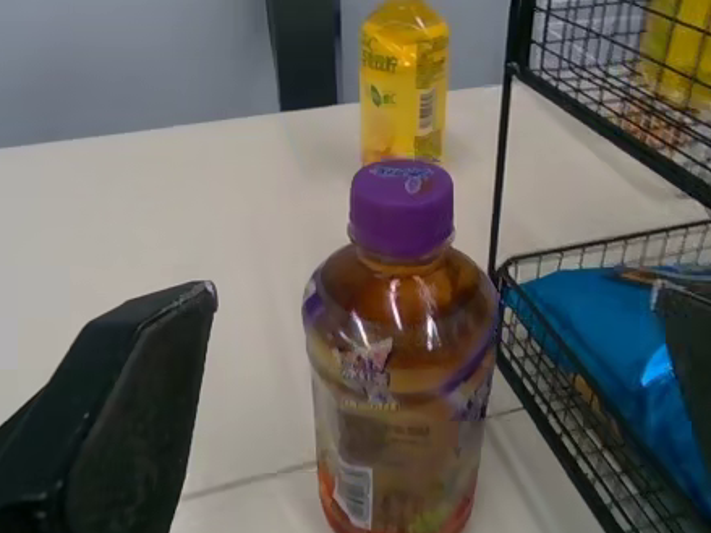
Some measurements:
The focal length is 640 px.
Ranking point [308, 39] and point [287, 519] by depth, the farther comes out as point [308, 39].
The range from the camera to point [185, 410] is 8.6 centimeters.
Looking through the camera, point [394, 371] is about 18.2 centimeters away.
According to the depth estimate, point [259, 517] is 26.5 centimeters from the camera.
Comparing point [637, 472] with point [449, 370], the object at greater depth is point [637, 472].
